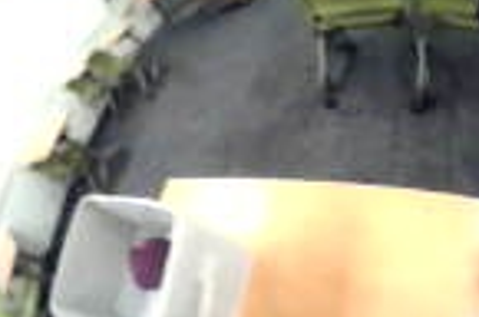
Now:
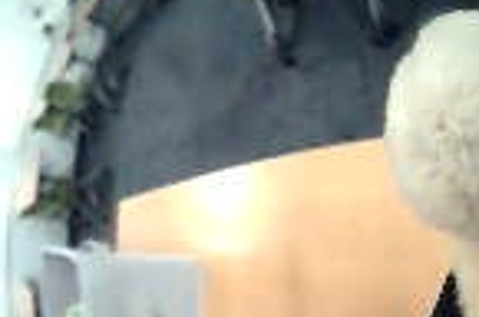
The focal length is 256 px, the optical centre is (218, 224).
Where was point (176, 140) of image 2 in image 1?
[204, 142]
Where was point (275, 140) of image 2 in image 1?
[300, 169]
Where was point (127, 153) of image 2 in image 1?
[150, 141]
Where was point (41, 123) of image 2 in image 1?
[73, 85]
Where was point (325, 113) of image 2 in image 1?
[351, 158]
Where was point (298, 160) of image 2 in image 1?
[360, 186]
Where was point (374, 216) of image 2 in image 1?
[410, 240]
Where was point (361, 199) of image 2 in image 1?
[403, 226]
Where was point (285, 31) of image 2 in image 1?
[335, 74]
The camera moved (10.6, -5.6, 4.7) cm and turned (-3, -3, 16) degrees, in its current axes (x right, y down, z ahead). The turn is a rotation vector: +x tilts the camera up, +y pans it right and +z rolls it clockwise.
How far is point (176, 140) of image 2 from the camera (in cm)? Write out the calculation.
In image 1: (204, 142)
Lens distortion: small
With the camera's turn undone = (204, 142) rotated by (3, 3, -16) degrees = (193, 133)
Shift in x = 193 - 176 = 17 px
Pixels from centre = 193 - 218 = -25 px
Depth = (focal length × move right - pixels from centre × move ahead) / shift = (256 × 10.6 - (-25) × 4.7) / 17 = (2713.6 - (-117.5)) / 17 = 2831.1 / 17 = 166.5 cm
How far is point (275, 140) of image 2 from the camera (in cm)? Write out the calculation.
In image 1: (300, 169)
Lens distortion: small
With the camera's turn undone = (300, 169) rotated by (3, 3, -16) degrees = (295, 131)
Shift in x = 295 - 275 = 20 px
Pixels from centre = 295 - 218 = 77 px
Depth = (focal length × move right - pixels from centre × move ahead) / shift = (256 × 10.6 - 77 × 4.7) / 20 = (2713.6 - 361.9) / 20 = 2351.7 / 20 = 117.6 cm
